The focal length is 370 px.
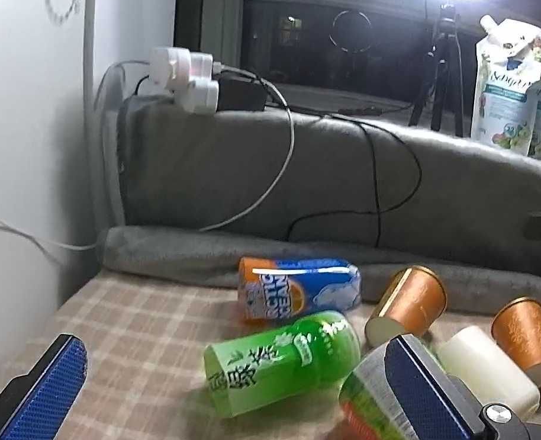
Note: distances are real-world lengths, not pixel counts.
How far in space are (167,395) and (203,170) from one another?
26.8 centimetres

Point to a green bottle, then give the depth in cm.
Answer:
[283, 360], 25.1 cm

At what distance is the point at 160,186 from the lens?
45.1 centimetres

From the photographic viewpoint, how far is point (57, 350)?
8.5 cm

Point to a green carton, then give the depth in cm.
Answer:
(382, 417), 20.6 cm

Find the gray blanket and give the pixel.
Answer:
(302, 170)

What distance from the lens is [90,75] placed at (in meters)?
0.413

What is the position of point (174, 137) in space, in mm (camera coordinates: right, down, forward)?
(-116, -101, 427)

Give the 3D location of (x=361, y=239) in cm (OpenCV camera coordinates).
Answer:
(11.5, 2.4, 44.6)

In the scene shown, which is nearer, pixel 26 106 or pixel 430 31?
pixel 26 106

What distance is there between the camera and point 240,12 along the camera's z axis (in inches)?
40.75

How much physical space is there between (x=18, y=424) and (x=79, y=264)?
0.454 meters

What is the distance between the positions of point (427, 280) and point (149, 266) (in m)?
0.315

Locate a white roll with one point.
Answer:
(488, 369)

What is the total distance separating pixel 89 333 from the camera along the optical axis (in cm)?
31.7

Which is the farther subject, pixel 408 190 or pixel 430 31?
pixel 430 31

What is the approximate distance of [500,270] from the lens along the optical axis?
438 millimetres

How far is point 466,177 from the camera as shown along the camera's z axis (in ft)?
1.324

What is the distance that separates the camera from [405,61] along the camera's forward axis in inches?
42.23

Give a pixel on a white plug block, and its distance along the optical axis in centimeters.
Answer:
(183, 73), 38.5 centimeters

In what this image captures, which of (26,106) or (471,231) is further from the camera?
(471,231)

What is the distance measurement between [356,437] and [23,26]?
49.6 centimetres
